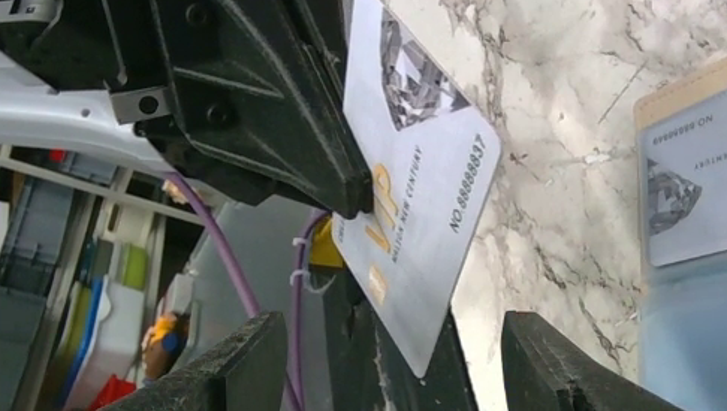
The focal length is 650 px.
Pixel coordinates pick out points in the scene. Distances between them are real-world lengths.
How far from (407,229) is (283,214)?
0.50m

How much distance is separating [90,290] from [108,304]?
0.08m

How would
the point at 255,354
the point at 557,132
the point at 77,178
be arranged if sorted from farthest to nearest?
the point at 77,178
the point at 557,132
the point at 255,354

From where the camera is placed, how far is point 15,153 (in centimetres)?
248.5

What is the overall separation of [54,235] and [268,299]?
207.5 centimetres

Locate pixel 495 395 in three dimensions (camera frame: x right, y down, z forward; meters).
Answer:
(0.060, 0.086, 0.285)

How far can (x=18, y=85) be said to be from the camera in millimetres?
407

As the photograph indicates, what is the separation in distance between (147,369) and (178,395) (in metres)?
0.81

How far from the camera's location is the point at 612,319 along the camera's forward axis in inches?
9.35

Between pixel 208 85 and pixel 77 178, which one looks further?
pixel 77 178

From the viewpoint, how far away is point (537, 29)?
13.56 inches

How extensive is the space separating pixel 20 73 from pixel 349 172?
290mm

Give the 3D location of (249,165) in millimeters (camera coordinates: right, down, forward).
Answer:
(-33, -12, 195)

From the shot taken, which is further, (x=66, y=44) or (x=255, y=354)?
(x=66, y=44)

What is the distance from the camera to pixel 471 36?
1.337 feet

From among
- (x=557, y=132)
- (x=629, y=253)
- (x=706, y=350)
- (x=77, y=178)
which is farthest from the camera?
(x=77, y=178)

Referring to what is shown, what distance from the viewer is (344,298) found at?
453 millimetres

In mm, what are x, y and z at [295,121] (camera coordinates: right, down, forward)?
(-17, -21, 171)

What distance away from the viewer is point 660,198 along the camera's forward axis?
226 mm

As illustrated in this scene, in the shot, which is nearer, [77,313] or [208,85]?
[208,85]

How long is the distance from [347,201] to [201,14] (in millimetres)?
79

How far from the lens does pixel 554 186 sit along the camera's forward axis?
29.3 cm

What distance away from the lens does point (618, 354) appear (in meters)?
0.23
